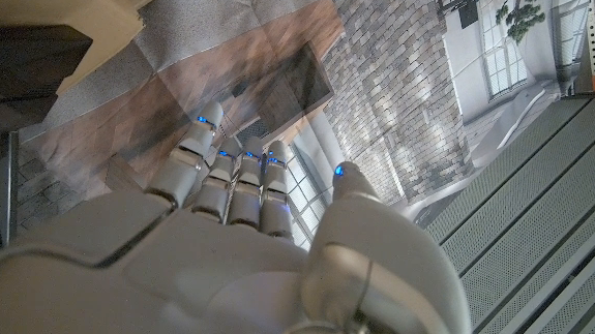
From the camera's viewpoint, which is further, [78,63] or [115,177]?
[115,177]

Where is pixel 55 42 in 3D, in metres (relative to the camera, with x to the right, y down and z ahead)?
(-0.197, -0.093, 0.179)

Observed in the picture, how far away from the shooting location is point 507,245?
4.214ft

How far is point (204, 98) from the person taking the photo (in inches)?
17.19

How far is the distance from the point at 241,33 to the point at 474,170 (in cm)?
81.8

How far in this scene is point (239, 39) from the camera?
45.0cm

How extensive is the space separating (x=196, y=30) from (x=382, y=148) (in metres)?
0.503

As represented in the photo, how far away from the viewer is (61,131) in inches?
14.62

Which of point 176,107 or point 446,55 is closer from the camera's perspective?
point 176,107

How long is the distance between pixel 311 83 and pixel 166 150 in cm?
33.0

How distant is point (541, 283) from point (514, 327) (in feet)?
0.773

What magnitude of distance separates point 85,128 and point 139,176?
11.2cm

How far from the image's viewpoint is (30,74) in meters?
0.174

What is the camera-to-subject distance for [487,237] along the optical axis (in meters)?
1.366

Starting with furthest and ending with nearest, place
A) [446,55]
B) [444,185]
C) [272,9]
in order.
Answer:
[444,185] > [446,55] > [272,9]

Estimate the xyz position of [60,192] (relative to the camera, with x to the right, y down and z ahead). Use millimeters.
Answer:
(-408, 41, 376)

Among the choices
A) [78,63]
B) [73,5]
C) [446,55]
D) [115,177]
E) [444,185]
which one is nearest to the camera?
[73,5]

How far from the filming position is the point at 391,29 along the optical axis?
0.577 m

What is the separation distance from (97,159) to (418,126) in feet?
2.483

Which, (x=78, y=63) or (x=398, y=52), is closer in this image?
(x=78, y=63)

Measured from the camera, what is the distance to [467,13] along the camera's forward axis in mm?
661

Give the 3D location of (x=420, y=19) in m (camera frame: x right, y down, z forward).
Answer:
(0.314, -0.350, 0.607)

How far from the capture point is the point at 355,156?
60.5 centimetres
